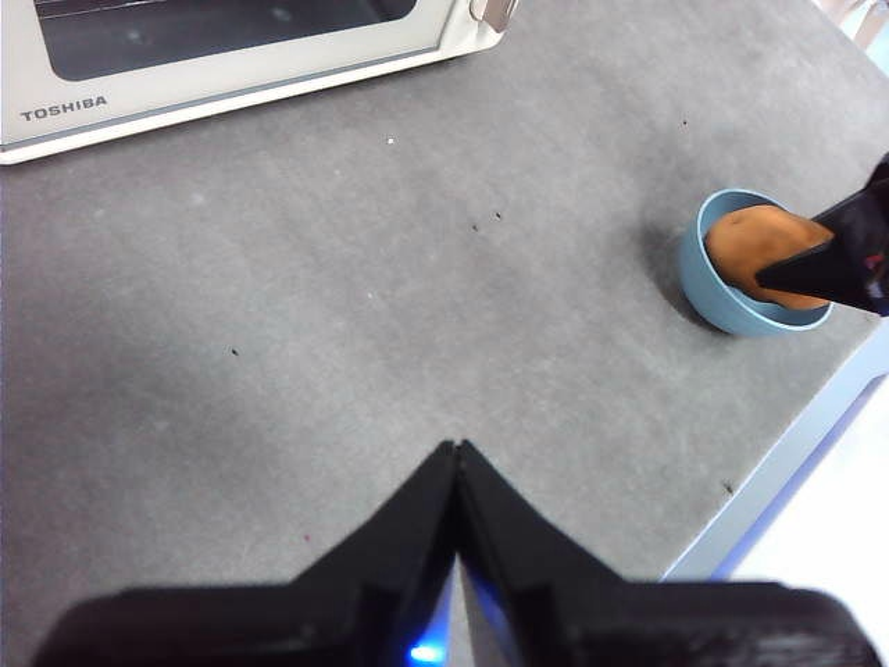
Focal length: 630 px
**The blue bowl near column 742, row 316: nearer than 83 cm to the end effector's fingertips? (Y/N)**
Y

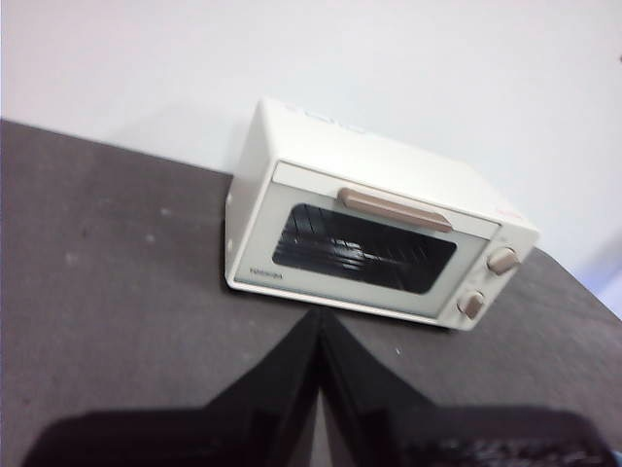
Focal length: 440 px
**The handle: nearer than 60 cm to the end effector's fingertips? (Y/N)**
Y

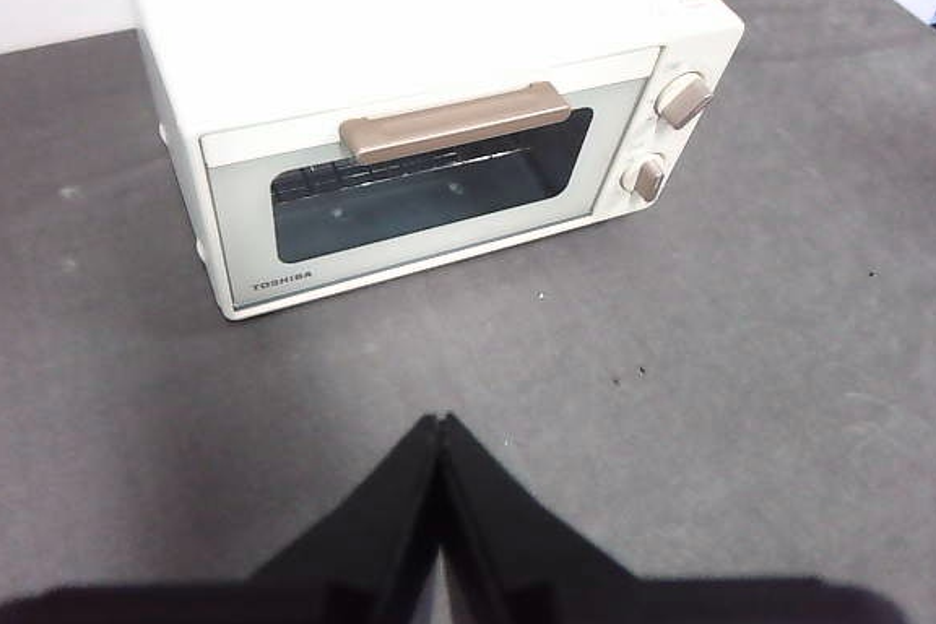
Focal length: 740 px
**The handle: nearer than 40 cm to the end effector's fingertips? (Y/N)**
Y

